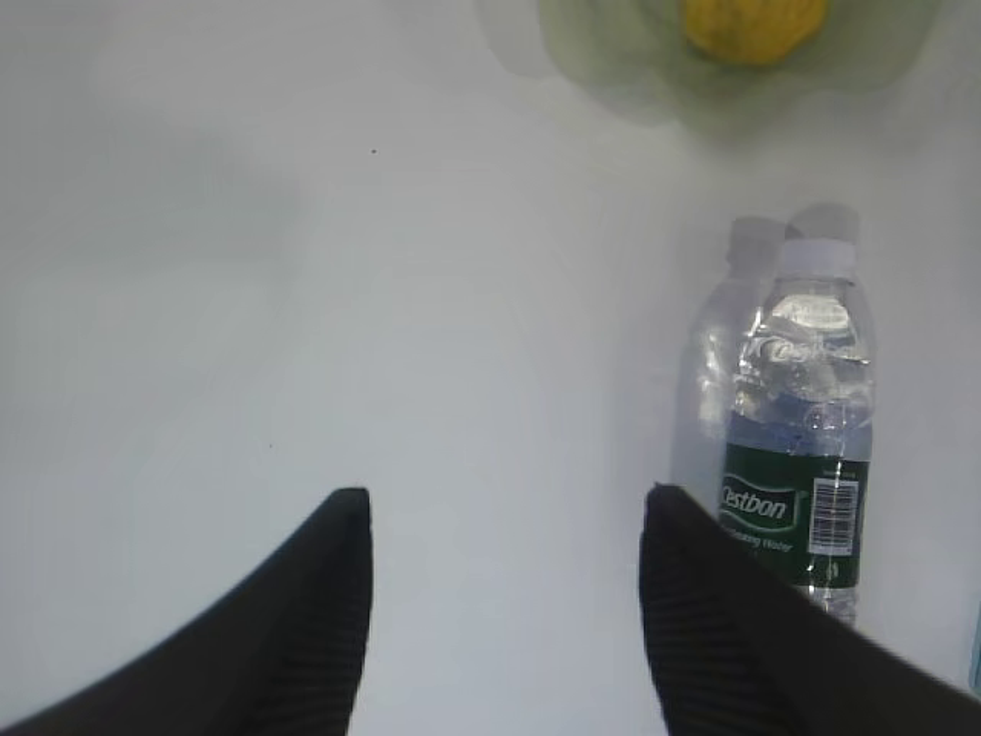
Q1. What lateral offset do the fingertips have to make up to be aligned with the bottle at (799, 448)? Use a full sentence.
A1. The side offset from the fingertips to the bottle at (799, 448) works out to 12.5 centimetres to the right.

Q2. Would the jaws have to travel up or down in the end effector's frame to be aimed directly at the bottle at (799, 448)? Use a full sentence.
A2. In gripper coordinates, pointing straight at the bottle at (799, 448) requires the gripper to move down.

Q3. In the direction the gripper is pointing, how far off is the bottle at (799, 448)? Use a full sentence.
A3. The approach depth from the fingertips to the bottle at (799, 448) is about 18.0 centimetres.

